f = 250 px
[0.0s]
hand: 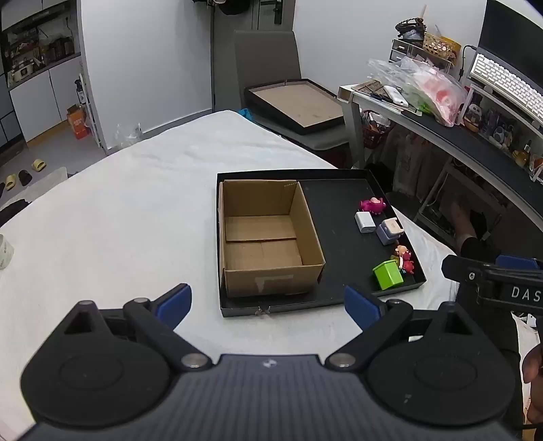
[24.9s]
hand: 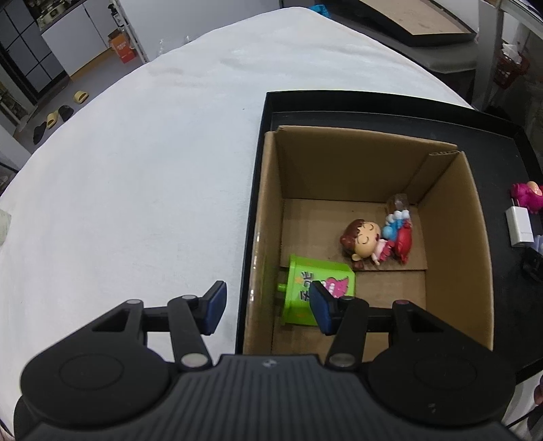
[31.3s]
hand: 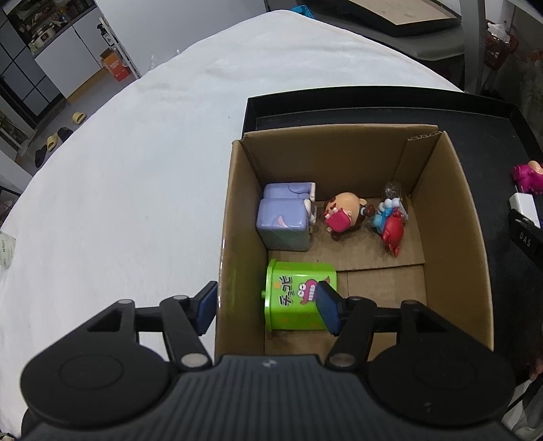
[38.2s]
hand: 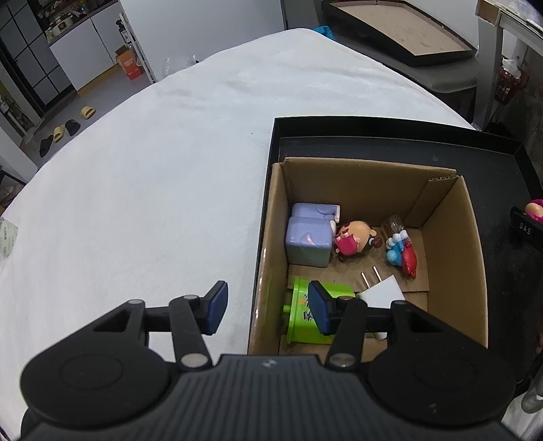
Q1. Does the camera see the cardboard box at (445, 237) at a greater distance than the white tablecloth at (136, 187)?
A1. Nope

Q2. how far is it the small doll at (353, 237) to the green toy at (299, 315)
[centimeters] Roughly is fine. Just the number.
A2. 8

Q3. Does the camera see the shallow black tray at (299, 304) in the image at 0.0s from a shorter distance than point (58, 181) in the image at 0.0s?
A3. Yep

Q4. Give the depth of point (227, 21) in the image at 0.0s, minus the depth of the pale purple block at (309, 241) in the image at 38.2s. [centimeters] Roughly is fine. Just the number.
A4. 102

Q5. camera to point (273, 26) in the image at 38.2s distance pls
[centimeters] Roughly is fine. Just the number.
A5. 122

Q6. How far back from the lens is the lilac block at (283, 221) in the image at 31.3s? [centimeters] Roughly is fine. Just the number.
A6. 18

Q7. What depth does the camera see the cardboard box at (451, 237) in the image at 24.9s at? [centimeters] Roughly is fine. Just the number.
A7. 16

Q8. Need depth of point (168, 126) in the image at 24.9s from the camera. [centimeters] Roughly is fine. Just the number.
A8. 33

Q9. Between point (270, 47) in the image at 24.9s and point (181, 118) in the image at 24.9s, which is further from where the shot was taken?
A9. point (270, 47) in the image at 24.9s

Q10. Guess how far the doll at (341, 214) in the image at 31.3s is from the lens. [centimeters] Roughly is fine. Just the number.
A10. 18

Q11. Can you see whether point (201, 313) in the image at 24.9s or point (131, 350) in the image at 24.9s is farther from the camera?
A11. point (201, 313) in the image at 24.9s

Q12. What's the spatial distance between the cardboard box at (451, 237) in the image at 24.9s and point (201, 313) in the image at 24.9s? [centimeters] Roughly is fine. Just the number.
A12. 18

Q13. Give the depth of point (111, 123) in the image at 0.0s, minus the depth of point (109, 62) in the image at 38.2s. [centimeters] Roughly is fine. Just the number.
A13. -34

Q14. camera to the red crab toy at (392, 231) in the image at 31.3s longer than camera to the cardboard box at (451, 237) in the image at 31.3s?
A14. Yep

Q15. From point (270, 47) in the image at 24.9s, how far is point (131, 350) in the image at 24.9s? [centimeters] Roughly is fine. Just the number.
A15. 50

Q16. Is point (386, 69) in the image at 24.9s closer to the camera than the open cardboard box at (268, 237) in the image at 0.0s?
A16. Yep

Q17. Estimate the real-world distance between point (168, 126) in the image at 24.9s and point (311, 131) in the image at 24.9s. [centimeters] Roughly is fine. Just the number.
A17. 26

